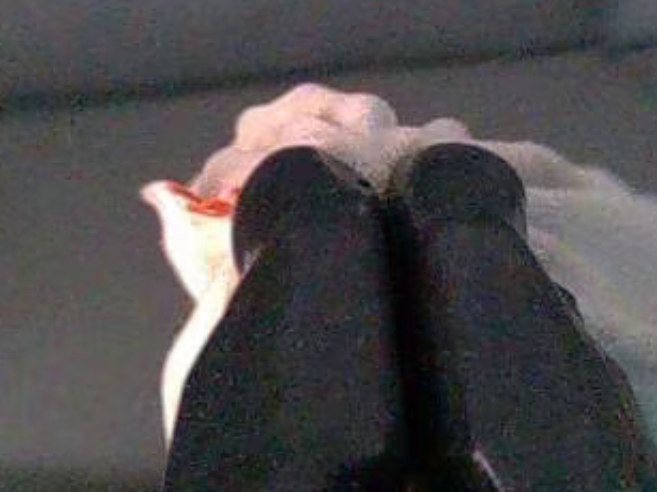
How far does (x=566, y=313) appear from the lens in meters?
0.07

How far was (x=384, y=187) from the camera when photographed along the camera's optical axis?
105 mm

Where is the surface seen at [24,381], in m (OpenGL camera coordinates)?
(-0.148, -0.065, -0.429)

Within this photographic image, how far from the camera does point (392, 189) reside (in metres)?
0.10

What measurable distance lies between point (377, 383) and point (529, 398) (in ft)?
0.04

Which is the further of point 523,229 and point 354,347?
point 523,229

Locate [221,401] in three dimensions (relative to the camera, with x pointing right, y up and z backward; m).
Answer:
(-0.008, -0.011, -0.064)

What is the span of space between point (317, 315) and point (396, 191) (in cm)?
2.9

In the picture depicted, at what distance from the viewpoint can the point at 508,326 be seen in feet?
0.22

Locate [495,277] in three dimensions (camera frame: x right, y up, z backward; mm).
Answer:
(14, -2, -72)

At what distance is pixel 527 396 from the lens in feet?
0.21

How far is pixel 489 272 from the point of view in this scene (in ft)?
0.24

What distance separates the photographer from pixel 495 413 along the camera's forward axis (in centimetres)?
6.2

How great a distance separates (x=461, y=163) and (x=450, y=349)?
33mm

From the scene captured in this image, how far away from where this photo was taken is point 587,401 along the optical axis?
2.51 inches

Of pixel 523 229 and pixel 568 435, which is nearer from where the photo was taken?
pixel 568 435

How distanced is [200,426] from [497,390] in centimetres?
2.1

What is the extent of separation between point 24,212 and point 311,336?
1.602ft

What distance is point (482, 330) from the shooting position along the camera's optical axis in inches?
2.64
